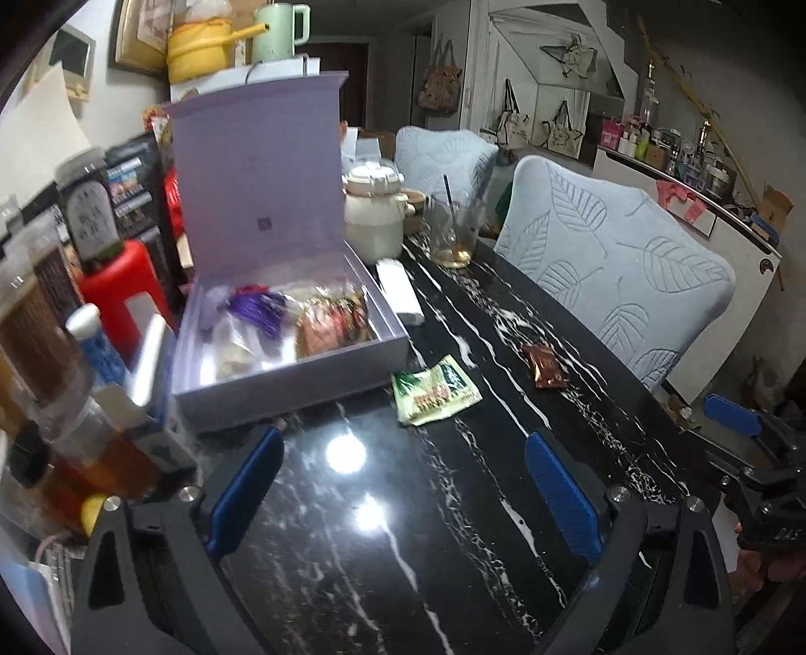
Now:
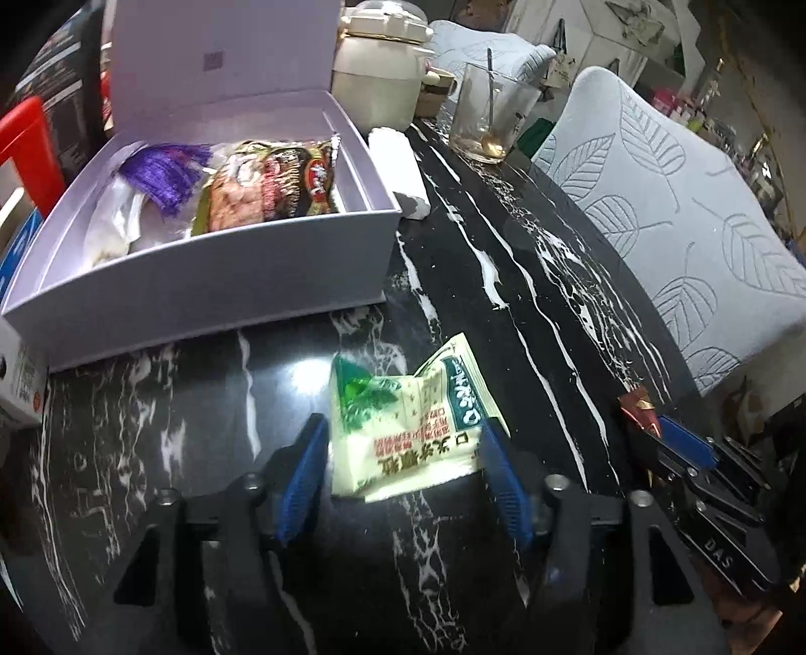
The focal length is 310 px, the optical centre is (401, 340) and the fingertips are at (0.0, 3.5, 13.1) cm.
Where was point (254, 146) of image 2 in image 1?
[319, 297]
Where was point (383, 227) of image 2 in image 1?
[401, 342]
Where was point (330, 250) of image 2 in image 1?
[378, 356]
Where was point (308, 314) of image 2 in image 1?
[369, 388]
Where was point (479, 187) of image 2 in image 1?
[454, 289]
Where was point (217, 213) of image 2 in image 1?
[311, 341]
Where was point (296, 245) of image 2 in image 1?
[360, 358]
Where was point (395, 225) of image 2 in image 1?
[408, 339]
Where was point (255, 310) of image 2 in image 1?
[340, 390]
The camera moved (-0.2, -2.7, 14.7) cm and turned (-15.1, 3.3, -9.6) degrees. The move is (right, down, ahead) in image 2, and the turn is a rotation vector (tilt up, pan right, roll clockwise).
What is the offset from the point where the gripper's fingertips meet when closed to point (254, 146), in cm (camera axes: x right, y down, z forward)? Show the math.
Match in image 1: (319, 297)
Lens distortion: too large to triangulate
Depth by eye: about 13.7 cm
Right of the camera: about -8.4 cm
Down from the camera: about -11.1 cm
From the fingertips = (right, down, depth) - fingertips = (-8.4, -11.1, 13.7) - (0.0, 3.5, 13.1) = (-8.4, -14.6, 0.6) cm
Is that point where the fingertips would close? no
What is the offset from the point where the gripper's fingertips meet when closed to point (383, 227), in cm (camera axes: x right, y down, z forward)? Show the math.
Match in image 1: (401, 342)
Lens distortion: too large to triangulate
Depth by eye: about 12.0 cm
Right of the camera: about -0.7 cm
Down from the camera: about -4.6 cm
From the fingertips = (right, down, depth) - fingertips = (-0.7, -4.6, 12.0) - (0.0, 3.5, 13.1) = (-0.7, -8.1, -1.1) cm
Is that point where the fingertips would close? no
